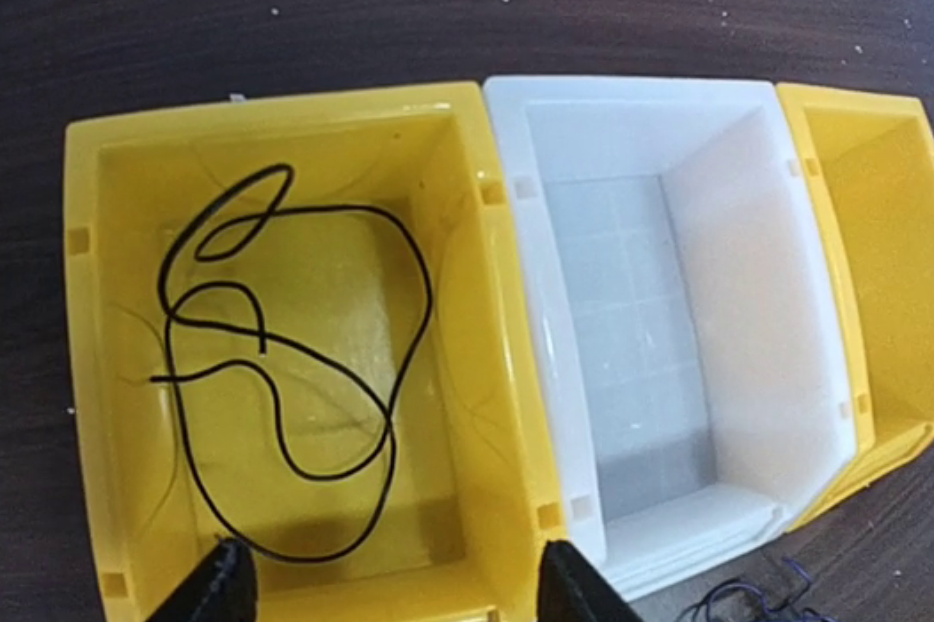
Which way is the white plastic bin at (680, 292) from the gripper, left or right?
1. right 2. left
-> 1
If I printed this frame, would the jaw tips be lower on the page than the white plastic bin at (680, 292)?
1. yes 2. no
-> 1
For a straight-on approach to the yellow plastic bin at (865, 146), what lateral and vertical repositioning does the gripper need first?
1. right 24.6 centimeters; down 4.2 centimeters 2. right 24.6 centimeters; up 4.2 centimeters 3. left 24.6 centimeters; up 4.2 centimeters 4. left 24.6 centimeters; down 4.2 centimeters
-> 2
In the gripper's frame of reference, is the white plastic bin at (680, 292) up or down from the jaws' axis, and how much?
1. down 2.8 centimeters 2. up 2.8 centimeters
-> 1
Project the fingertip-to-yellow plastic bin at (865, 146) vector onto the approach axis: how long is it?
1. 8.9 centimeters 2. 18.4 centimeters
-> 2
